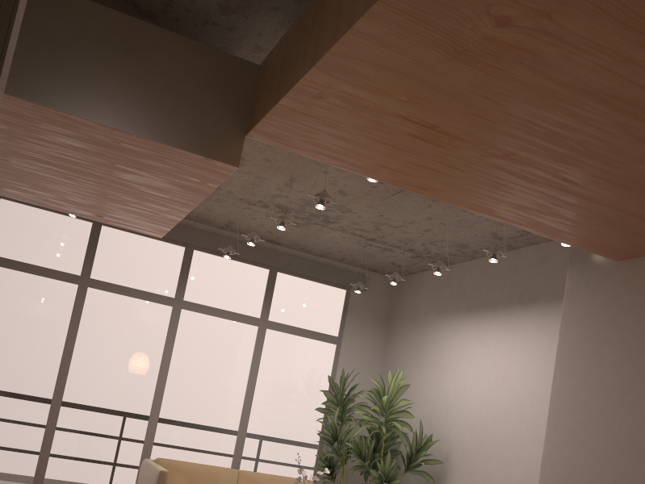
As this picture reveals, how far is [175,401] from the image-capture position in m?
7.72

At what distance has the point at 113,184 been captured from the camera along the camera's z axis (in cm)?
447

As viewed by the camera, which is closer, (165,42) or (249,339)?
(165,42)

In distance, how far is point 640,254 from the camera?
4470 mm

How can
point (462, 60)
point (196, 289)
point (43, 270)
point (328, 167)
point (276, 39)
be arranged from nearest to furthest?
point (462, 60), point (276, 39), point (328, 167), point (43, 270), point (196, 289)

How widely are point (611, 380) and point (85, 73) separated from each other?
3504 millimetres

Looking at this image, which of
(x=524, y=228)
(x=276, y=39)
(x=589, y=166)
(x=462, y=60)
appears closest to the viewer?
(x=462, y=60)

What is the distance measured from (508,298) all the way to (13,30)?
6715 mm

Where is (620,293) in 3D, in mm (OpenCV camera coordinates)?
(1916, 330, 4581)

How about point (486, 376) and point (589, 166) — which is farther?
point (486, 376)

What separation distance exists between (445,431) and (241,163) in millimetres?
3410

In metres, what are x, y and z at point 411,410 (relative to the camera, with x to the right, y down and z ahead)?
(1.00, 1.90, 7.85)

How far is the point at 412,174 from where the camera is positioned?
3.89 m

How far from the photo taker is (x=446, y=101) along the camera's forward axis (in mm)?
3033

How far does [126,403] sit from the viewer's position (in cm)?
751

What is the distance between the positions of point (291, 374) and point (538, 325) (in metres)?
3.14

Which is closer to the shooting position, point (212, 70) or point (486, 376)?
point (212, 70)

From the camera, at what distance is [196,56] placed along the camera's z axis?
377cm

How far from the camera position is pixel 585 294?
4865 mm

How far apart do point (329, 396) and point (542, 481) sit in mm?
3541

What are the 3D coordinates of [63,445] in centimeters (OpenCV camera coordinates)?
(-269, 211, 719)

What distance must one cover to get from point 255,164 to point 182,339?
2748 millimetres

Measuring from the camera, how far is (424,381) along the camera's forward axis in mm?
7785
